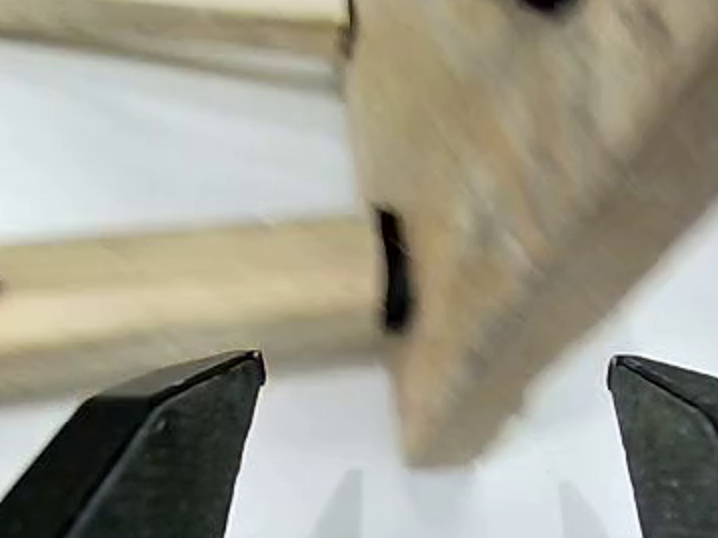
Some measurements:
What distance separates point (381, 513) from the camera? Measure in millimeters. 150 mm
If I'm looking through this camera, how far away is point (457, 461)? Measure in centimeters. 15.6 cm
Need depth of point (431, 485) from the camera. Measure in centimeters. 15.7 cm
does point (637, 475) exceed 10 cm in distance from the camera no
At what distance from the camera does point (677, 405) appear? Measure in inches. 2.7 in
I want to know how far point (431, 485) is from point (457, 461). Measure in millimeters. 10 mm
